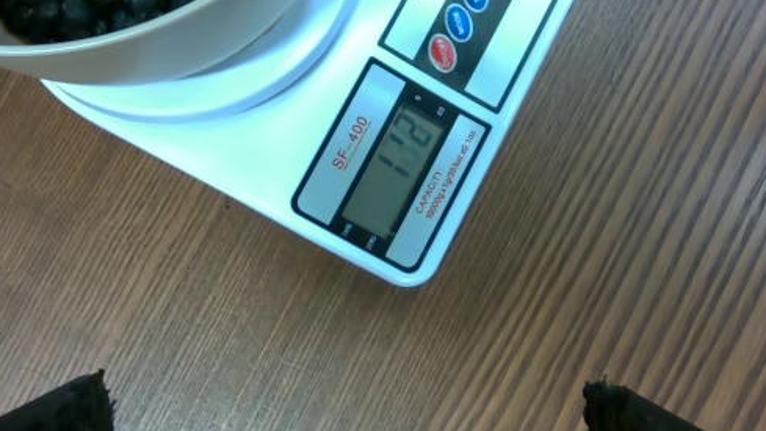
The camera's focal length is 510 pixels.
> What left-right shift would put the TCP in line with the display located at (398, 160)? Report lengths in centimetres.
right 1.5
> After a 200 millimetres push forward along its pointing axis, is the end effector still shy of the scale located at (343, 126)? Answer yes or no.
No
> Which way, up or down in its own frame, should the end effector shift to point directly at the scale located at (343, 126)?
up
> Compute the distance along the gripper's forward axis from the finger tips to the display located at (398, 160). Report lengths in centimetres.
12.0
